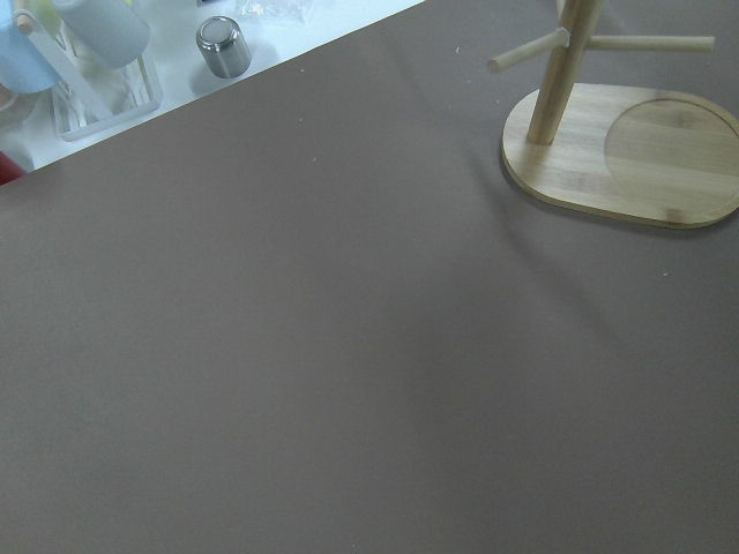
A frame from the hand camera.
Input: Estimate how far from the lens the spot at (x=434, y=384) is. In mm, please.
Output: About 432 millimetres.
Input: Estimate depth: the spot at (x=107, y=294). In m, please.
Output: About 0.490 metres.
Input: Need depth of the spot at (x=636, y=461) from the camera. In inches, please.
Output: About 15.7 inches.
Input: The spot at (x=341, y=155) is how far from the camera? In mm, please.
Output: About 518 millimetres.
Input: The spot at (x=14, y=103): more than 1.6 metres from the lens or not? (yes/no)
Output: No.
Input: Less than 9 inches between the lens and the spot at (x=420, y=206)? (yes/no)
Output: No.
